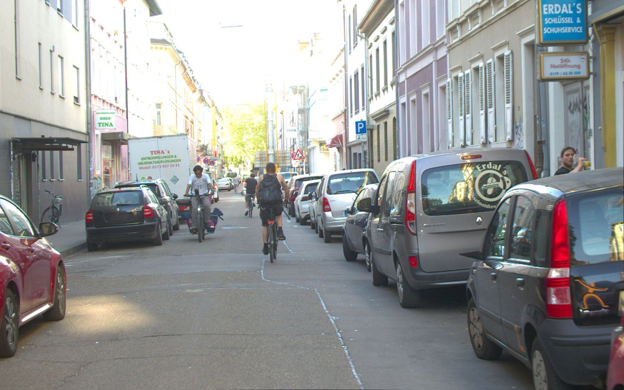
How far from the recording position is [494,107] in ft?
83.1

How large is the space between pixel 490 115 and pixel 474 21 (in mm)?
2837

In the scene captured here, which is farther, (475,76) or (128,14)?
(128,14)

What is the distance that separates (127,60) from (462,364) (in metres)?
47.0

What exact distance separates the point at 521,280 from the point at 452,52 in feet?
80.8

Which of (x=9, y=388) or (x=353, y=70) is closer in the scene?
(x=9, y=388)

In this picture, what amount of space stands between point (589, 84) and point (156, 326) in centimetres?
1006

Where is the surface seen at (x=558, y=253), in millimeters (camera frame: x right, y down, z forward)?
(1489, 370, 6668)

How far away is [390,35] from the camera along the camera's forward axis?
46283 millimetres

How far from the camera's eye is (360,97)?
199 feet

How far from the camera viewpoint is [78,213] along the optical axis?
39.0 meters

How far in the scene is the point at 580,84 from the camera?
63.2 feet

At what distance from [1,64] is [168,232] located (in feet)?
20.9

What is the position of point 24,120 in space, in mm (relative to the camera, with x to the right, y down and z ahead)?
(-7805, -1911, 30462)

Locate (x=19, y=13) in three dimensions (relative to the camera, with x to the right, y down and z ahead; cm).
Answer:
(-793, -480, 3037)

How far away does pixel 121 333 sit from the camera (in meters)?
11.2

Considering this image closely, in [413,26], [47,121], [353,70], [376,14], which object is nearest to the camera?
[47,121]

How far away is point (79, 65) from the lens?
40.2 meters

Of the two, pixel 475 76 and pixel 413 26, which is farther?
pixel 413 26

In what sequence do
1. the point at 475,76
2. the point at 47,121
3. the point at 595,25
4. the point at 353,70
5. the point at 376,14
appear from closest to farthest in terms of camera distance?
the point at 595,25, the point at 475,76, the point at 47,121, the point at 376,14, the point at 353,70

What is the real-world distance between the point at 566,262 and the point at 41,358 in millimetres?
5013

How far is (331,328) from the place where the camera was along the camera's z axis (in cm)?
1129

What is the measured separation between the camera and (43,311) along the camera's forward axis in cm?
1107
